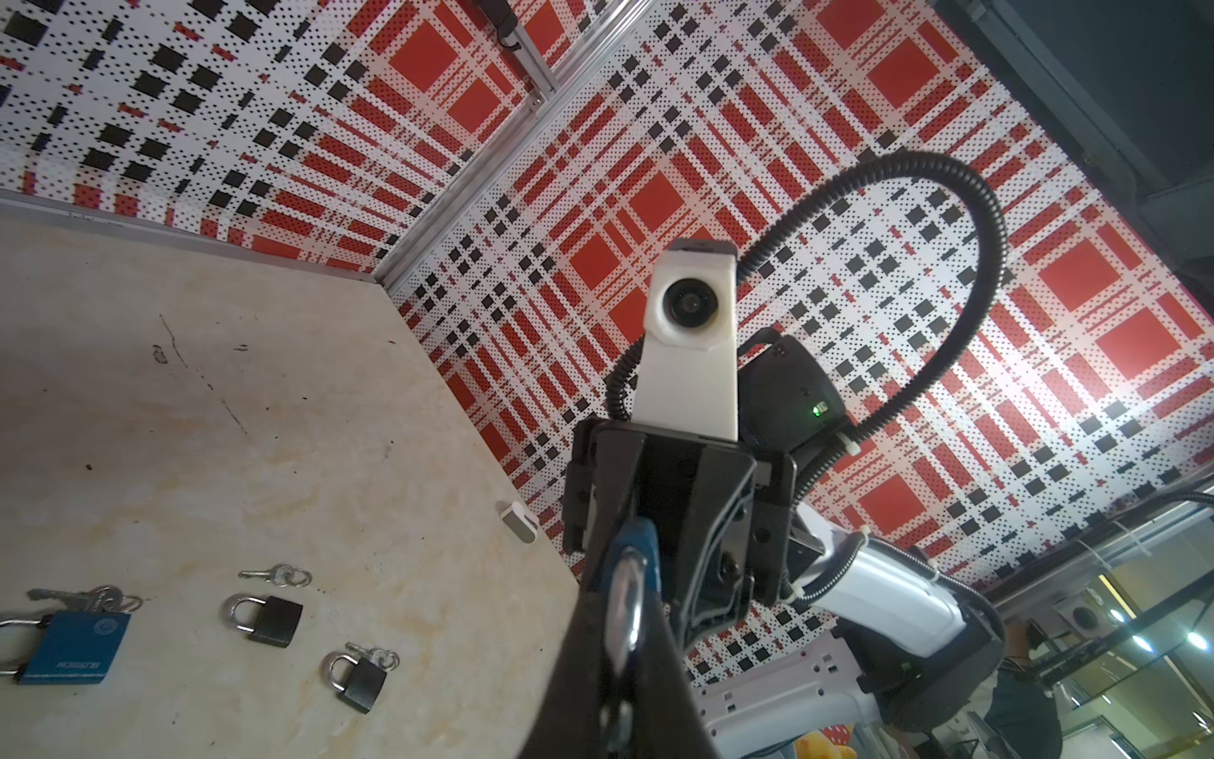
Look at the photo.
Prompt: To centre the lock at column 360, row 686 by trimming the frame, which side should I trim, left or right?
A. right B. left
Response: A

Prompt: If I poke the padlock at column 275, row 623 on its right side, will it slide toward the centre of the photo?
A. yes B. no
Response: B

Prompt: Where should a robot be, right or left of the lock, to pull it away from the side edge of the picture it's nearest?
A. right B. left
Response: A

